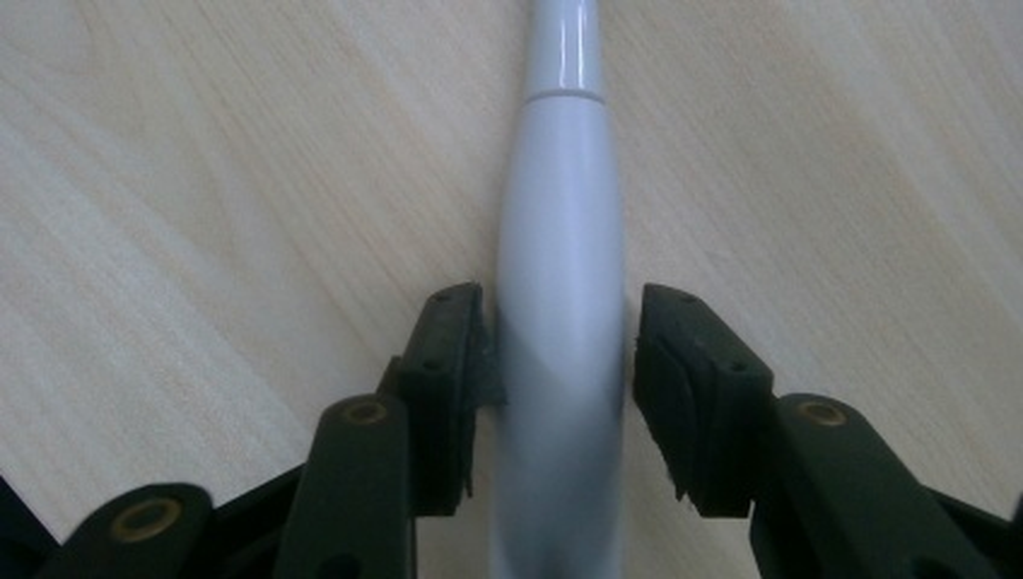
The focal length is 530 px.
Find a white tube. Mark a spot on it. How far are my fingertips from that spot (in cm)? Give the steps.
Where the fingertips would meet: pixel (552, 319), depth: about 11.2 cm
White tube: pixel (556, 536), depth: about 8.4 cm
Forward = object depth - fingertip depth = 8.4 - 11.2 = -2.8 cm
Right of the fingertips: about -0.2 cm
Down from the fingertips: about 3.3 cm
Total distance = sqrt(forward^2 + right^2 + down^2) = sqrt((-2.8)^2 + (-0.2)^2 + 3.3^2) = 4.3 cm
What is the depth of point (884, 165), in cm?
12.2
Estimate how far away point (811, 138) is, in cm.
12.0
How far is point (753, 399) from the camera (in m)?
0.07
